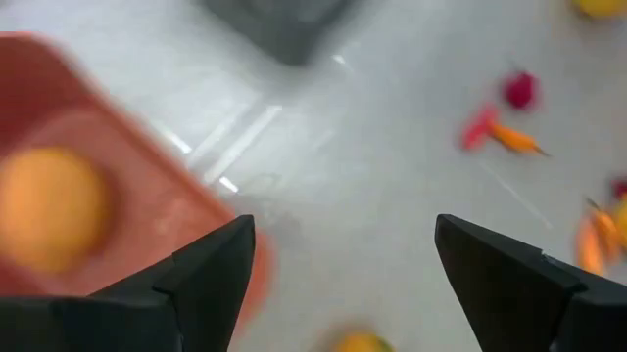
How far away along the pointing direction is the yellow rounded fruit at <53, 190> from the gripper fingertips? -> Roughly 8.1 cm.
Looking down the gripper's axis, how far ahead of the tips is the slim orange pepper at <514, 140>? -> Roughly 21.9 cm.
For alignment with the slim orange pepper at <514, 140>, what lateral step should the arm take? -> Right 19.1 cm.
Sideways distance, fingertips to the yellow rounded fruit at <53, 190>? -> Left 17.1 cm.
